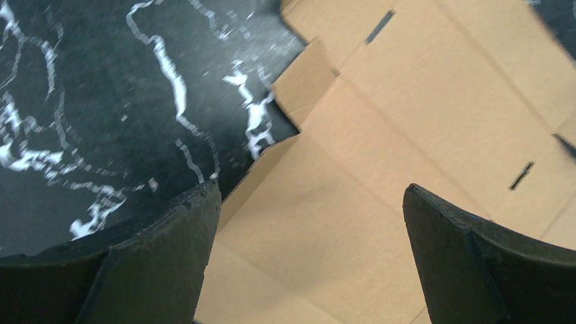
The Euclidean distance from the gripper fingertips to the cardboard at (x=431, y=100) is 14.6 centimeters.
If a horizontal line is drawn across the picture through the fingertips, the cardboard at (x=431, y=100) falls above it.
